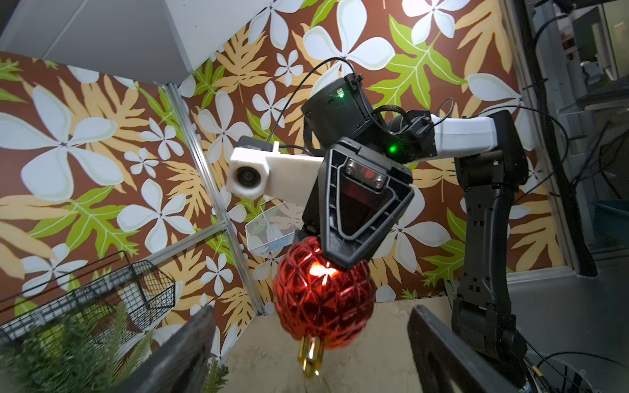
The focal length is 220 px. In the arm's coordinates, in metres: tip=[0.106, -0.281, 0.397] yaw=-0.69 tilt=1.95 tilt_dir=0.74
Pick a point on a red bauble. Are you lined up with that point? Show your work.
Red bauble: pixel (324, 299)
Where the gripper would land if lowered vertically: (313, 318)
Offset right in the picture ~ 0.007 m
Offset up in the picture ~ 0.004 m
Picture right, in the arm's axes = (cos(yaw), sin(yaw)) = (cos(-0.69), sin(-0.69)) = (0.771, -0.637)
Picture up, in the arm's axes = (-sin(yaw), cos(yaw)) = (0.637, 0.771)
Move = offset right * picture right + offset up * picture up = 0.007 * (0.771, -0.637) + 0.004 * (0.637, 0.771) = (0.008, -0.001) m
Target = tip + move = (0.106, -0.281) + (0.008, -0.001) = (0.114, -0.282) m
Length of the move = sqrt(0.008**2 + (-0.001)**2) = 0.008 m
Lined up (within 0.02 m)? 0.008 < 0.02, so yes
